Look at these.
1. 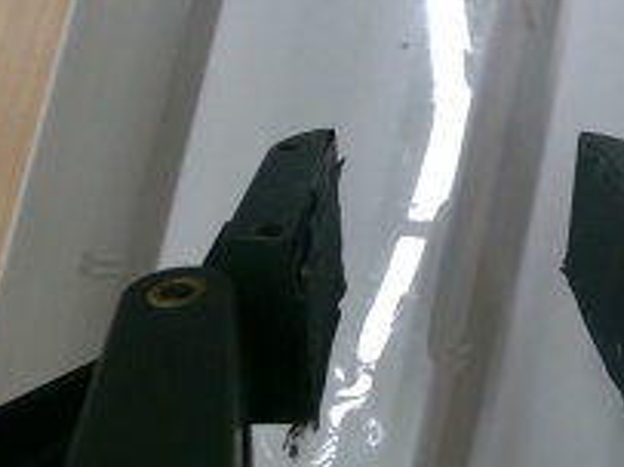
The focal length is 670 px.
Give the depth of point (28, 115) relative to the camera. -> Around 32.1 centimeters
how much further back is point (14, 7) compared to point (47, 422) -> Around 25.3 centimeters
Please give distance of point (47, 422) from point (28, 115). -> Around 27.5 centimeters
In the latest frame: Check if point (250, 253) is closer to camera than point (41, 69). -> Yep
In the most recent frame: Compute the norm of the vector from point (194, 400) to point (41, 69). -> Around 29.5 centimeters
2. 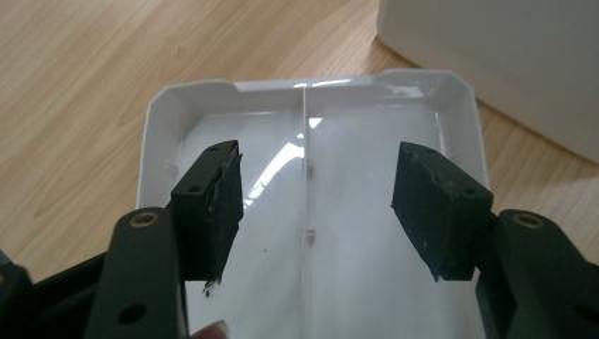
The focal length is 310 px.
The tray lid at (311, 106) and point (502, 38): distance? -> Around 10.1 centimeters
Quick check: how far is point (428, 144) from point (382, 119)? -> Around 3.1 centimeters
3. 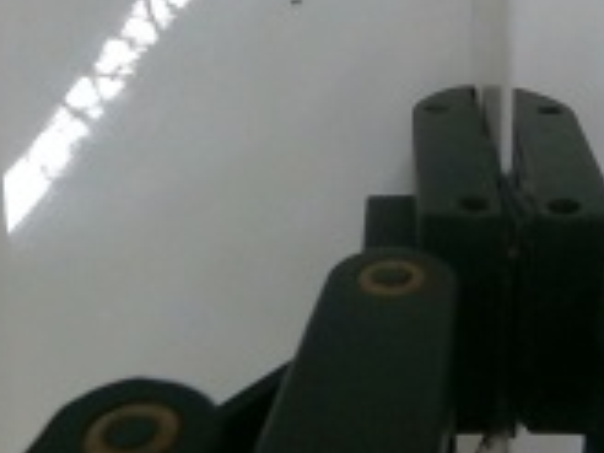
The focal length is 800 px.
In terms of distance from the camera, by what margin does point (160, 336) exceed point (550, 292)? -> Around 8.3 centimeters
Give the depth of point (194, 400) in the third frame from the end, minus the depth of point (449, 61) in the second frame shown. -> -10.1 centimeters
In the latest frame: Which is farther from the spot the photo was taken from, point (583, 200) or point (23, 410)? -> Point (23, 410)
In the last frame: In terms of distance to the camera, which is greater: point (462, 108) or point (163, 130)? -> Point (163, 130)
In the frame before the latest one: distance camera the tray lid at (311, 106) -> Around 19.0 centimeters
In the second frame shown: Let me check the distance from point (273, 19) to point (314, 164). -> Around 10.6 centimeters
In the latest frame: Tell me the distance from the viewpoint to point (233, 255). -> Around 16.2 centimeters
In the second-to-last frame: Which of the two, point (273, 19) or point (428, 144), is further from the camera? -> Point (273, 19)
